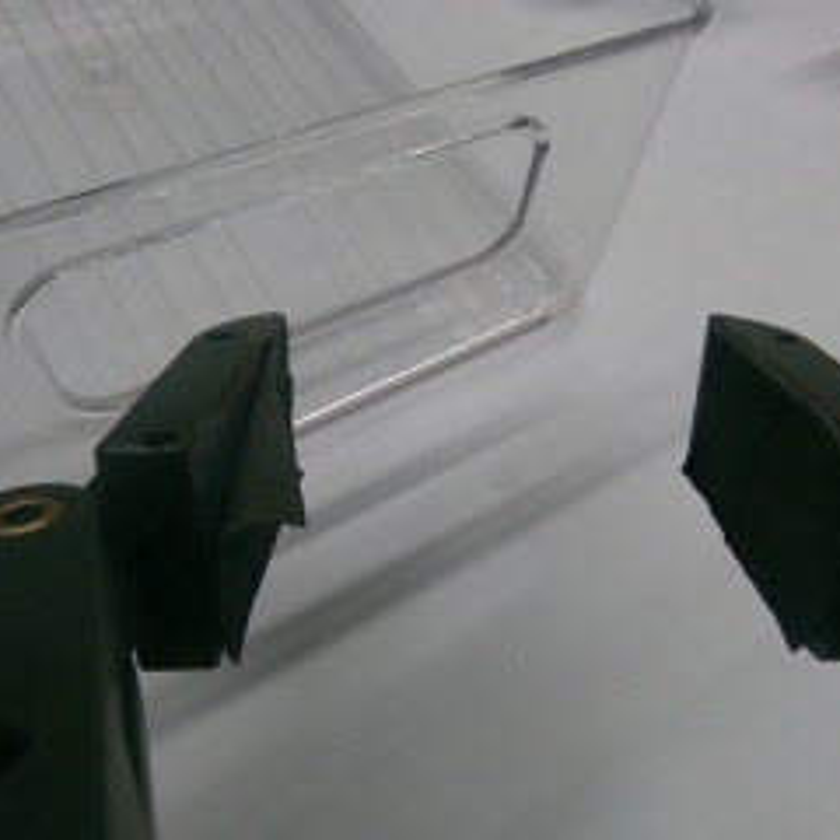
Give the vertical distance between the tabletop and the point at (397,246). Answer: Roughly 0.0 cm.
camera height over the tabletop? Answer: Roughly 14.5 cm.
